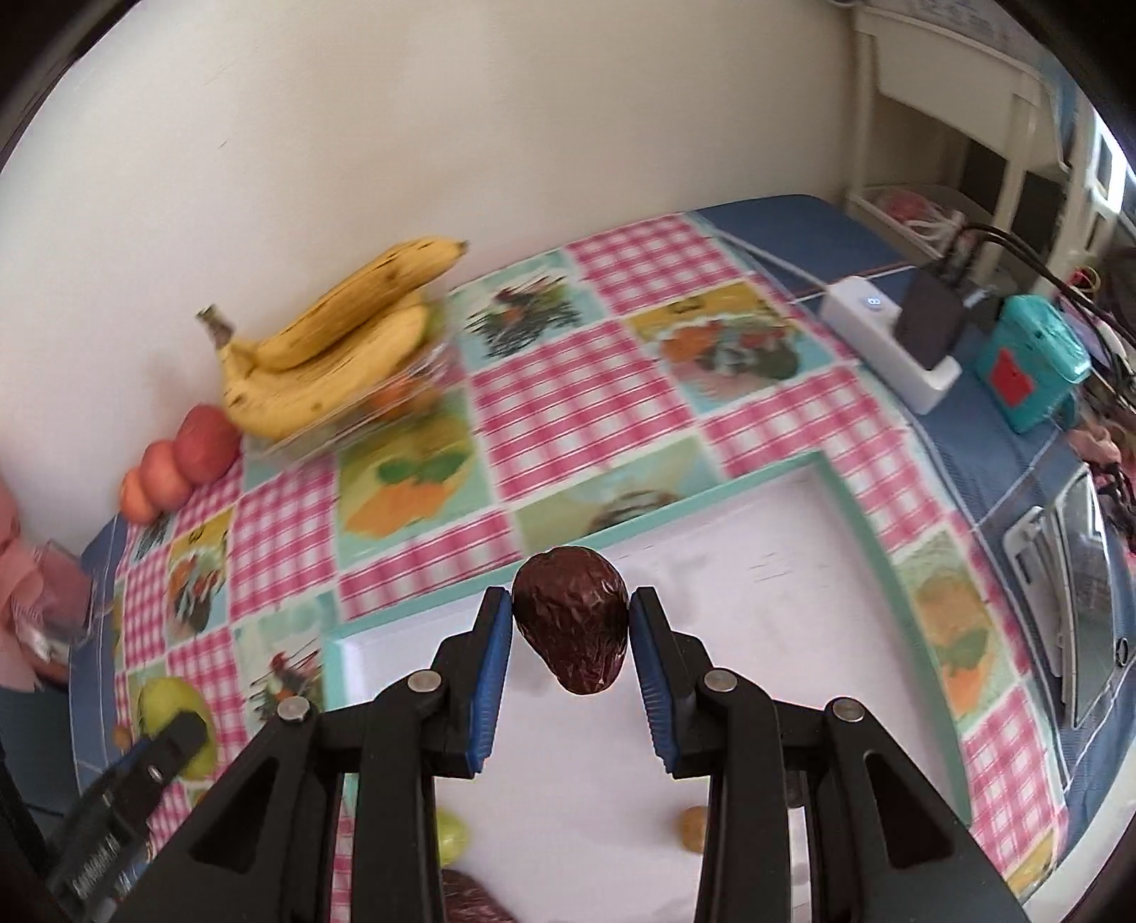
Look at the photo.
In image coordinates, must the dark brown wrinkled fruit at (569, 597) move up or down to reach the green fruit at (451, 828)?
A. down
B. up
A. down
Moving the small brown nut at (692, 821) toward the dark brown wrinkled fruit at (569, 597): up or down, as seen in the picture?
A. up
B. down
A. up
Based on the photo, is the dark brown wrinkled fruit at (569, 597) too wide to grip with fingers that open to 10 millimetres?
A. Yes
B. No
A. Yes
left or right: which way does the green fruit at (451, 828) go to reach the small brown nut at (692, 821)?
A. left
B. right
B. right
